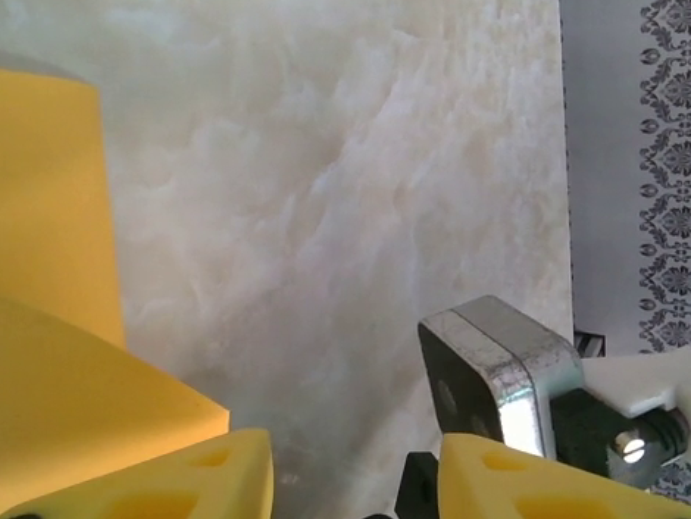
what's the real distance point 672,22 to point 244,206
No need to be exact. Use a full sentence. Point 672,22 and point 244,206 are 454 mm apart.
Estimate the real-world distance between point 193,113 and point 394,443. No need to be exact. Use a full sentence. Going straight from point 193,113 to point 394,443 covers 178 mm.
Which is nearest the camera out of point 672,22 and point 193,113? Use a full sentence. Comparing point 672,22 and point 193,113, the smaller distance from the camera belongs to point 193,113.
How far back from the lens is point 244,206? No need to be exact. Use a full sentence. The depth at point 244,206 is 178 mm.
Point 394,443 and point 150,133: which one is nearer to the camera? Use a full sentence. The nearer to the camera, of point 394,443 and point 150,133, is point 150,133.
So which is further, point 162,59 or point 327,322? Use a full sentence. Of point 162,59 and point 327,322, the one sitting further away is point 327,322.
